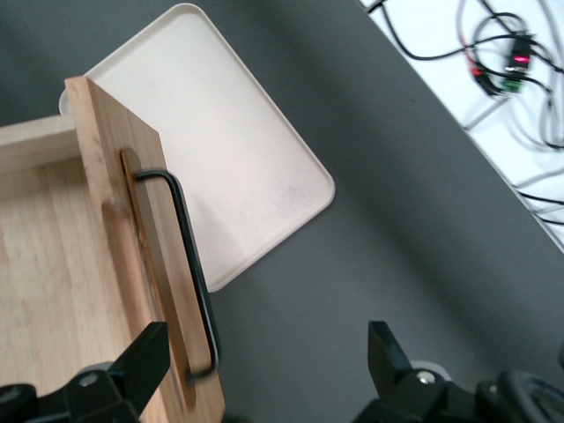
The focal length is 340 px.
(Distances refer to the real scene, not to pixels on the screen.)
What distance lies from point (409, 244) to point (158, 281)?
41.5 cm

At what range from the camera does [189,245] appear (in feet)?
0.833

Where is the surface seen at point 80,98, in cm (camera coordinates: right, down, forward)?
(-12.4, -6.9, 20.3)

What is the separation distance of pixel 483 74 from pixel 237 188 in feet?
1.397

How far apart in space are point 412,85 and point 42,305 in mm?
550

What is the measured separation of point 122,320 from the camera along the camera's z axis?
19.7 cm

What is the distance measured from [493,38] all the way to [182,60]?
0.489 meters

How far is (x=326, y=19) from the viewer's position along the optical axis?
0.526 meters

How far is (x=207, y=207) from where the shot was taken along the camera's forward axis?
52.8 cm

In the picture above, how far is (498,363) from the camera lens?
0.535 metres

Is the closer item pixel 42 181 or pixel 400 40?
pixel 42 181

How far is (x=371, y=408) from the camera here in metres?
0.076

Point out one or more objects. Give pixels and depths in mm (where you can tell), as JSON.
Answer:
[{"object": "cream tray", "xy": [220, 150], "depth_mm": 527}, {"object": "black wire bar handle", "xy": [190, 256]}]

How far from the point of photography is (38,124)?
228 millimetres

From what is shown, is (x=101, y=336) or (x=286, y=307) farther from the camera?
(x=286, y=307)

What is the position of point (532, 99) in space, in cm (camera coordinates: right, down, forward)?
(38.9, -17.8, 53.0)

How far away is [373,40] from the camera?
1.729 ft

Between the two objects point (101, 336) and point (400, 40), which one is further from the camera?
point (400, 40)
